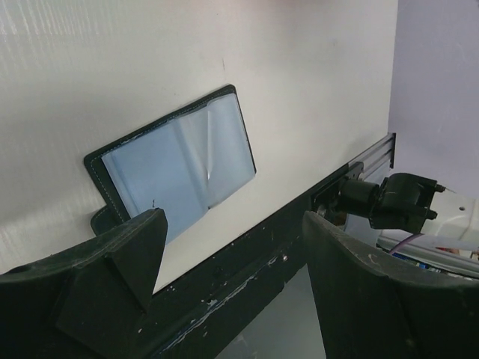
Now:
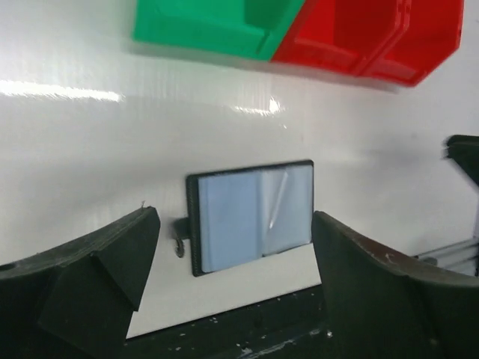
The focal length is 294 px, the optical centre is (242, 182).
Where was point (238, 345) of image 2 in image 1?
[202, 300]
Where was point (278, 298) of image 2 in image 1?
[232, 243]
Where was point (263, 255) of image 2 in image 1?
[209, 207]
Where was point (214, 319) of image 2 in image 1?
[171, 288]
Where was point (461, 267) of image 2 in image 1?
[381, 162]
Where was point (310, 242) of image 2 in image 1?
[254, 177]
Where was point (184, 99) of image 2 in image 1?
[47, 31]
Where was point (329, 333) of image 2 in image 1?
[284, 257]
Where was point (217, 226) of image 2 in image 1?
[146, 192]
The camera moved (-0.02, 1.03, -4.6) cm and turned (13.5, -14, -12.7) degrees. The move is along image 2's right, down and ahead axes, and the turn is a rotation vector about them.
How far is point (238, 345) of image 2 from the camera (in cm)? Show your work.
Match in image 1: (202, 300)
Lens distortion: small
Without the rotation = (202, 300) rotated by (-13.5, 14, 12.7) degrees = (237, 382)
Shift in y = 382 - 345 = 37 px
Pixels from centre = 382 - 182 = 200 px
Depth = (focal length * move down - pixels from centre * move ahead) / shift = (294 * 1.03 - 200 * (-4.6)) / 37 = (302.82 - (-920)) / 37 = 1222.82 / 37 = 33.0 cm
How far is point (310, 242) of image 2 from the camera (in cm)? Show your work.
Match in image 1: (254, 177)
Lens distortion: small
Without the rotation = (254, 177) rotated by (-13.5, 14, 12.7) degrees = (322, 260)
Shift in y = 260 - 242 = 18 px
Pixels from centre = 260 - 182 = 78 px
Depth = (focal length * move down - pixels from centre * move ahead) / shift = (294 * 1.03 - 78 * (-4.6)) / 18 = (302.82 - (-358.8)) / 18 = 661.62 / 18 = 36.8 cm
